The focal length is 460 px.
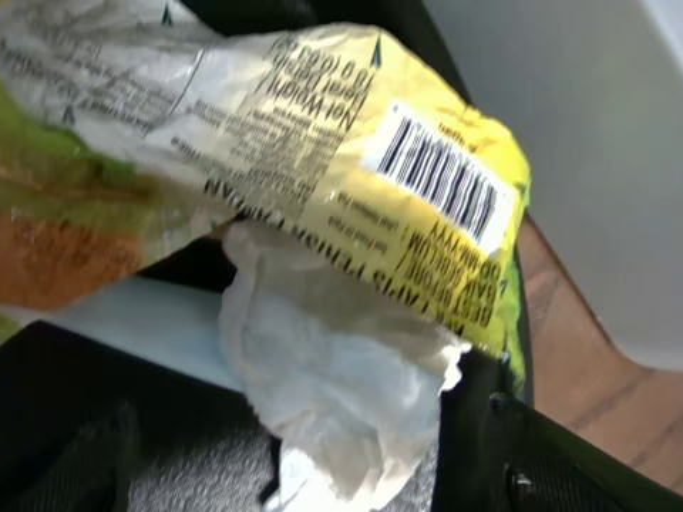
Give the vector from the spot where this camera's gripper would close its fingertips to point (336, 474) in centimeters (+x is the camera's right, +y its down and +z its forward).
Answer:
(0.6, 1.5, 0.8)

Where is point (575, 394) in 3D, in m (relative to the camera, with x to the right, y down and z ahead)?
(0.075, 0.045, 0.153)

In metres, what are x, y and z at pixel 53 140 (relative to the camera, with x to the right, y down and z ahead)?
(-0.048, -0.019, 0.074)

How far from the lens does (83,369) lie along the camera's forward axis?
104 millimetres

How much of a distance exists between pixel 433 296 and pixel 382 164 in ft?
0.083

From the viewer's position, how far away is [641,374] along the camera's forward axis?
16.2 centimetres

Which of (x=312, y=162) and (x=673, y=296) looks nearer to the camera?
(x=312, y=162)

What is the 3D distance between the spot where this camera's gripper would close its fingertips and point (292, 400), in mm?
7

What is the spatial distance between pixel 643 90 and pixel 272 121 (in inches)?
3.03

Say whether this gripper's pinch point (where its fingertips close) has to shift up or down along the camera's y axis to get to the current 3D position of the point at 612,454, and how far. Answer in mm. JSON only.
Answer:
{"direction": "down", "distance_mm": 31}

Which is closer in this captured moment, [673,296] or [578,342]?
[673,296]

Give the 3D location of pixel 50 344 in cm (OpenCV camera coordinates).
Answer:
(-6.8, 2.1, 10.2)

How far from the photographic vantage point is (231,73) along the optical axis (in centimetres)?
8.3

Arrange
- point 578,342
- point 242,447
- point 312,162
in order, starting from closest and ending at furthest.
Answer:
1. point 312,162
2. point 242,447
3. point 578,342

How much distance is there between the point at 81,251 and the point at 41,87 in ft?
0.093

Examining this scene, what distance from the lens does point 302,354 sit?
99mm

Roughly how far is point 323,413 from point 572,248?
9.2cm

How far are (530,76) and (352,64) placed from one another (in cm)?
5.1

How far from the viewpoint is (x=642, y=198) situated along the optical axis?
115mm

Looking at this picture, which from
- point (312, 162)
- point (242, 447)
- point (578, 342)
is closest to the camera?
point (312, 162)

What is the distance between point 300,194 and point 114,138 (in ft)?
0.108

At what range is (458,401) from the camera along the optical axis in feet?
0.420

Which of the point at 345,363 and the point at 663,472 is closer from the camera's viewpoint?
the point at 345,363

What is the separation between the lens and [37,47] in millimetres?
76

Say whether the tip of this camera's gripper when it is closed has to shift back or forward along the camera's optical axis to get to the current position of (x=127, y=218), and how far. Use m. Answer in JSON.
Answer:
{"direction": "back", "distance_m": 0.017}

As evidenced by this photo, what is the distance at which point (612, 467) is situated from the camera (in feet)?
0.208

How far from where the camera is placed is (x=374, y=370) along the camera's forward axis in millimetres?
98
